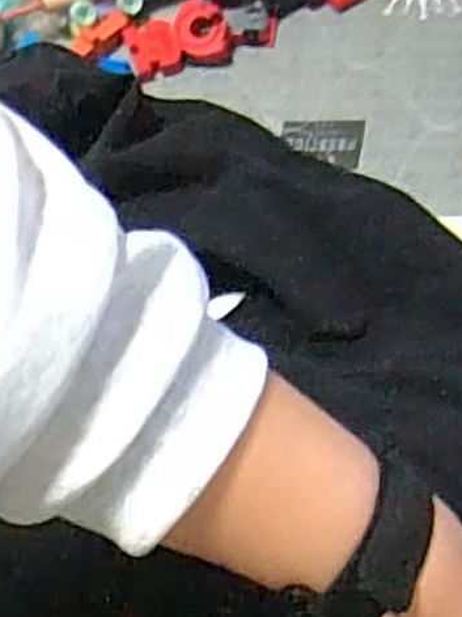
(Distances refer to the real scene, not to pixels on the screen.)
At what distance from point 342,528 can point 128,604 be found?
33.4 centimetres

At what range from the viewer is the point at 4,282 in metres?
0.228

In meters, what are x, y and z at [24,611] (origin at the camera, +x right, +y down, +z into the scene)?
(-0.127, 0.188, 0.584)

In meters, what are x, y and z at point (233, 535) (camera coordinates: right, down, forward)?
(0.001, 0.071, 0.284)

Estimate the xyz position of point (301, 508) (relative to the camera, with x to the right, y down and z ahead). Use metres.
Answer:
(0.023, 0.063, 0.283)

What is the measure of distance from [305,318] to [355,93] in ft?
0.783

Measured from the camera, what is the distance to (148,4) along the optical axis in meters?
0.747

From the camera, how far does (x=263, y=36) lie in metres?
0.725

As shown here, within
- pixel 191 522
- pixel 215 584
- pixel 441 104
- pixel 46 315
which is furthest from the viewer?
pixel 441 104

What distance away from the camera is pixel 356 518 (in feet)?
0.953

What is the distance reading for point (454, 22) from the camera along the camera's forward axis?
720mm

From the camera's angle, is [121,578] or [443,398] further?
[121,578]

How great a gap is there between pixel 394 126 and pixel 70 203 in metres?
0.481

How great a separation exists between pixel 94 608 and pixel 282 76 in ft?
1.378

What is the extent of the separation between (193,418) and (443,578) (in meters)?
0.111

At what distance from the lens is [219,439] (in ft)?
0.882

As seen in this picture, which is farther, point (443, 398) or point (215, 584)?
point (215, 584)

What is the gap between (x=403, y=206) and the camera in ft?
1.906

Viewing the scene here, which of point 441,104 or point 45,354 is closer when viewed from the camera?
point 45,354

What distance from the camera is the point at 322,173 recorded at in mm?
608

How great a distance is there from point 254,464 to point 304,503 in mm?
21

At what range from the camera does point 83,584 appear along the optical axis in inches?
23.30

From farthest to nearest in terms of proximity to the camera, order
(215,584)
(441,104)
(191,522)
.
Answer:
(441,104), (215,584), (191,522)
